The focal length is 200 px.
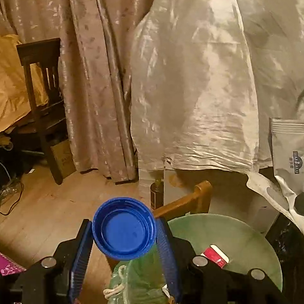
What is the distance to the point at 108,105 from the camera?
1.063m

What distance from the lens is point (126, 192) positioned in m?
1.188

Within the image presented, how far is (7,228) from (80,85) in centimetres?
99.2

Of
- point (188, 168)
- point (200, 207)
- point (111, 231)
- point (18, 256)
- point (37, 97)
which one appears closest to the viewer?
point (111, 231)

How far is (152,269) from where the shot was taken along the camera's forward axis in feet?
0.987

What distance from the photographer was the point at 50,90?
1.077 meters

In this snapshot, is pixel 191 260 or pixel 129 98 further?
pixel 129 98

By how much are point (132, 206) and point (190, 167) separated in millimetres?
376

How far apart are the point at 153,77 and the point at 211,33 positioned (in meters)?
0.358

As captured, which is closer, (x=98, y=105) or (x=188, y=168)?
(x=188, y=168)

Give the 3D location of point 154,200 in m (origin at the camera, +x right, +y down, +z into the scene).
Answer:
(0.013, 0.248, 0.997)

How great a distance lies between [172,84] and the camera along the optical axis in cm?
56.7

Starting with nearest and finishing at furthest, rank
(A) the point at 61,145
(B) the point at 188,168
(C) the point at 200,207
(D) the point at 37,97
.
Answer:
(C) the point at 200,207 < (B) the point at 188,168 < (D) the point at 37,97 < (A) the point at 61,145

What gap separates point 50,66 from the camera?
38.82 inches

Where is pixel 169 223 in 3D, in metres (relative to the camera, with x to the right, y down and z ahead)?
(0.032, 0.119, 0.316)

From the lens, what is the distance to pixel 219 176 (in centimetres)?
61.8

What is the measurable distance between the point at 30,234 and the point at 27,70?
0.920 meters

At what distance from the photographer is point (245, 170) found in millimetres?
380

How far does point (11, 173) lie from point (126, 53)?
45.44 inches

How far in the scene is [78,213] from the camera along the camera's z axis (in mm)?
1037

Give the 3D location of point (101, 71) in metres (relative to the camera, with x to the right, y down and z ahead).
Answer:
(-0.261, -0.446, 0.992)

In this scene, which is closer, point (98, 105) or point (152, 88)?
point (152, 88)

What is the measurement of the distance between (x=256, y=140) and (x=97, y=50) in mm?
926
